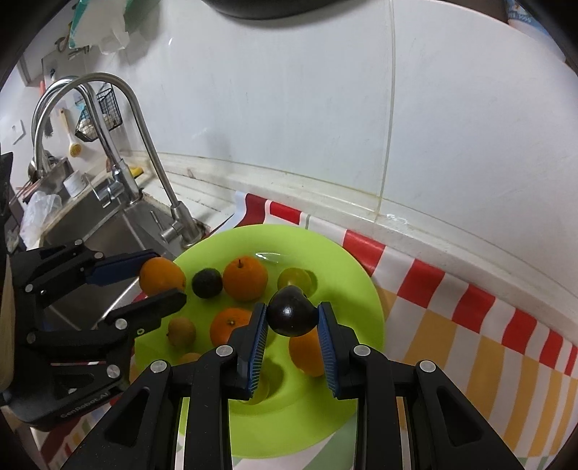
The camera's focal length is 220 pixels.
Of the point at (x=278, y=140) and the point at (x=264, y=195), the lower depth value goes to the point at (x=278, y=140).
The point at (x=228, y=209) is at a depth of 30.4 centimeters.
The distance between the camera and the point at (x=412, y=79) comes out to 10.4 centimeters.
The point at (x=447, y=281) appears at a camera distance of 17.0 centimeters.
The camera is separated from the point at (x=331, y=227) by 22.3 centimeters.
